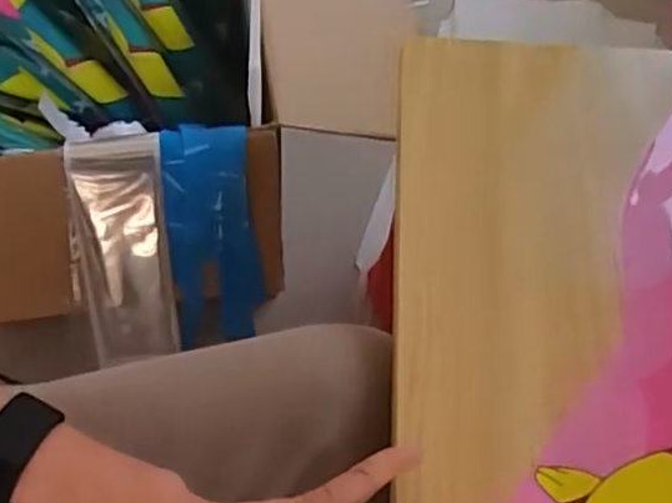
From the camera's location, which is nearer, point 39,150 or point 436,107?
point 436,107

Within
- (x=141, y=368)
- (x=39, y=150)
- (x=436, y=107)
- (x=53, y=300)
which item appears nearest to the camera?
(x=141, y=368)

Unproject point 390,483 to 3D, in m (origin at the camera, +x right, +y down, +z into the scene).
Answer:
(0.027, 0.119, 0.378)

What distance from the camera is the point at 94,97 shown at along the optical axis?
815 mm

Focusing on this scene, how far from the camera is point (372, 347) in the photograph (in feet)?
1.629

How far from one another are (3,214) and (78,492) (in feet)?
1.676

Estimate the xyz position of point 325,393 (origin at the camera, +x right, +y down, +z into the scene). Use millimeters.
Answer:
(-7, 90, 467)

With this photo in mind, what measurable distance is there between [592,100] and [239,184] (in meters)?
0.361

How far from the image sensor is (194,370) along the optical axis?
1.525 feet

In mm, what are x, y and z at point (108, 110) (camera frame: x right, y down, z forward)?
(-256, -158, 827)

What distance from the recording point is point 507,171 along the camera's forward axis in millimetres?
542

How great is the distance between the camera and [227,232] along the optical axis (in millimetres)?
804

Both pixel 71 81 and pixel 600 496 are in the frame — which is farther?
pixel 71 81

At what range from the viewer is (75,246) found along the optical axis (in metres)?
0.769

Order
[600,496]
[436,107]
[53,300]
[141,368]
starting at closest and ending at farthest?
[600,496] < [141,368] < [436,107] < [53,300]

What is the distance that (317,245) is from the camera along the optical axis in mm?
1064

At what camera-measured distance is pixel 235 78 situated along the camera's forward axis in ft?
3.055

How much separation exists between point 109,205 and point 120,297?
0.116 metres

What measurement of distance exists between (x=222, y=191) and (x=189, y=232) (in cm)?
6.4

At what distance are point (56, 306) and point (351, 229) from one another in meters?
0.427

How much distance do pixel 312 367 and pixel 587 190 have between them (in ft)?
0.760

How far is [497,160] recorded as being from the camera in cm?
54.1

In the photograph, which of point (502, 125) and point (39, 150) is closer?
point (502, 125)
